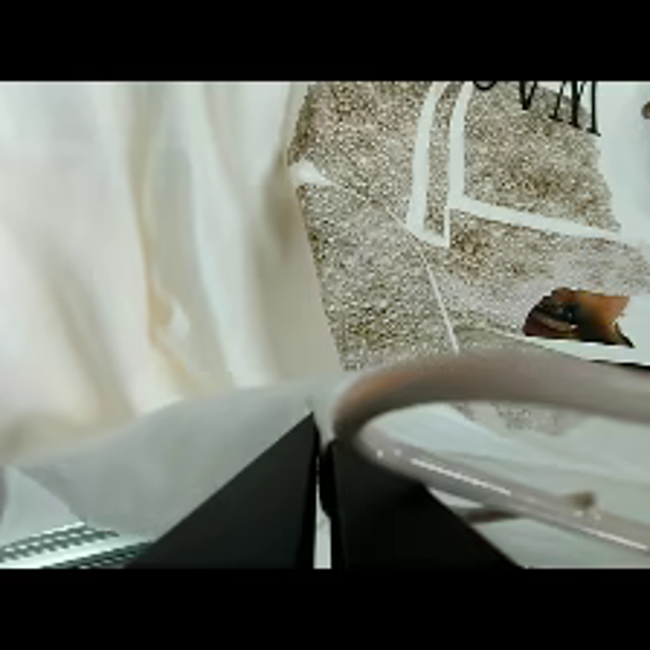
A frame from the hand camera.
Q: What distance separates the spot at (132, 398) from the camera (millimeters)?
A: About 315 millimeters.
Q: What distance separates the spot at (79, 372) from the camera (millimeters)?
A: About 298 millimeters.
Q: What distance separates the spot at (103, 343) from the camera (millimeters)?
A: About 299 millimeters.
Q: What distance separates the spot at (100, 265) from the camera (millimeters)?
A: About 286 millimeters.
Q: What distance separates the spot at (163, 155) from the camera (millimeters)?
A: About 286 millimeters.
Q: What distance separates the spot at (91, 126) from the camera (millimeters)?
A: About 264 millimeters.
